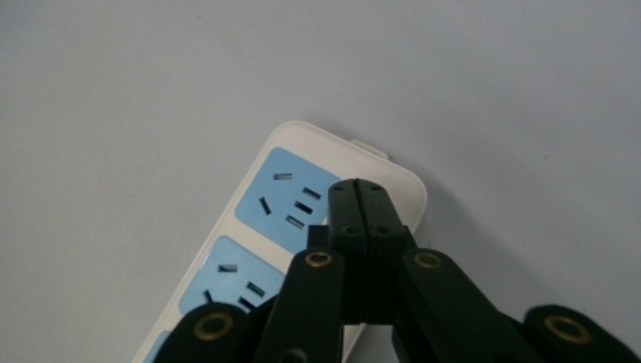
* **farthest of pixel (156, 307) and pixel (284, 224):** pixel (156, 307)
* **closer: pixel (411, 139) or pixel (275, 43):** pixel (411, 139)
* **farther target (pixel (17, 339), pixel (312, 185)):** pixel (17, 339)
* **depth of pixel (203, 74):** 8 in
